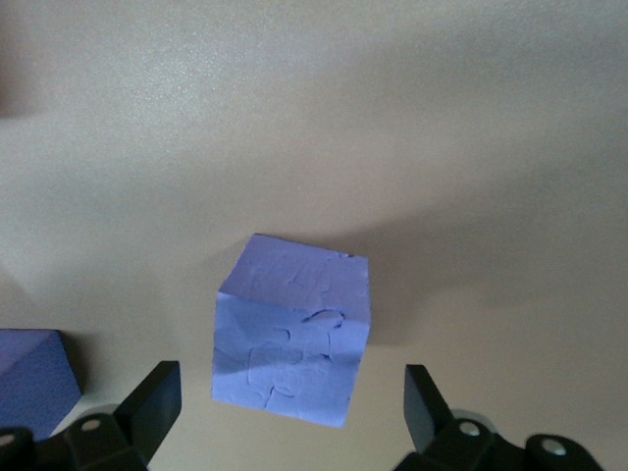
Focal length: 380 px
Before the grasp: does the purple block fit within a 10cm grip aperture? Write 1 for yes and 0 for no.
1
